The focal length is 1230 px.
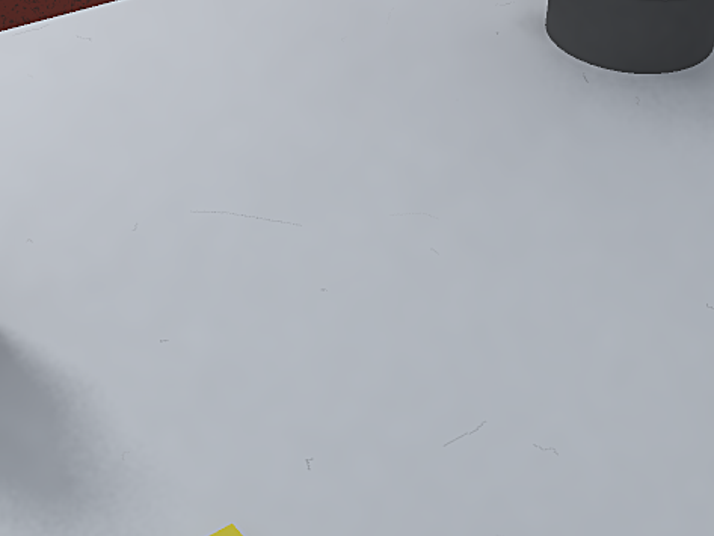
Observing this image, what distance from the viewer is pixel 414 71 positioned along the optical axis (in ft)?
1.966

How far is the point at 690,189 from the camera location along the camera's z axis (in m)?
0.525

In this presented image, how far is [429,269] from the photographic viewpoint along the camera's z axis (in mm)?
479

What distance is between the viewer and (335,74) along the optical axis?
1.954 feet

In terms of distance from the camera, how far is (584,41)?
1.983ft

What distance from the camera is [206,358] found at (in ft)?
1.436
